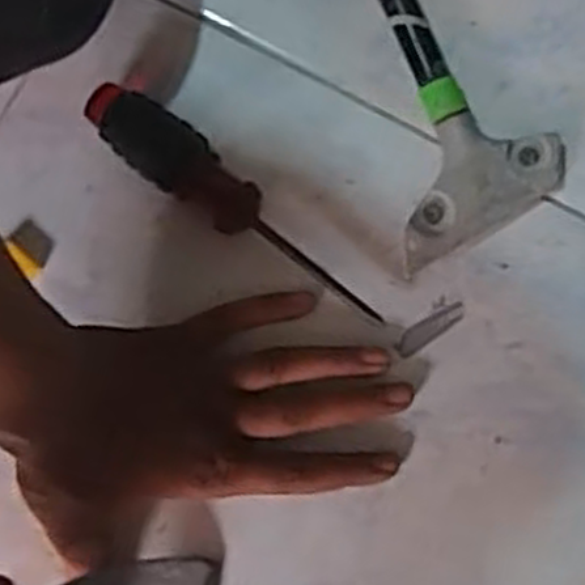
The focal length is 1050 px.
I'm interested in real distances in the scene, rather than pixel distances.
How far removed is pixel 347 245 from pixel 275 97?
9.3cm

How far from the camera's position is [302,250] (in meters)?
0.554

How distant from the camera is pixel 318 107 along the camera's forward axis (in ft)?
1.889

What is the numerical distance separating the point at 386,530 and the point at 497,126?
8.70 inches

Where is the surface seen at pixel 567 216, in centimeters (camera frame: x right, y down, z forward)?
(14.7, -4.0, 55.2)

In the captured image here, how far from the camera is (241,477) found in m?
0.534

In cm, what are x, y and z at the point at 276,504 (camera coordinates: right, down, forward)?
(-0.7, 10.7, 55.2)

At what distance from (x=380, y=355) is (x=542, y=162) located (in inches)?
5.26

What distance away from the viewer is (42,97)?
0.583 m

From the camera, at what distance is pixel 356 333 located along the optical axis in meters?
0.553

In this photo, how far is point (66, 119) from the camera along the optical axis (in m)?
0.580

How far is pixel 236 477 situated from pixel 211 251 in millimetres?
116

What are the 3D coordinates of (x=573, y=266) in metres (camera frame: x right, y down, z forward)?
(0.149, -0.013, 0.550)

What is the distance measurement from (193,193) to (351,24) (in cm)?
13.0

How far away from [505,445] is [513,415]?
16 mm

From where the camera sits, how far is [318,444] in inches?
21.52

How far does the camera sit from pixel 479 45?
56.8 centimetres

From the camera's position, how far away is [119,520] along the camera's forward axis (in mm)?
506
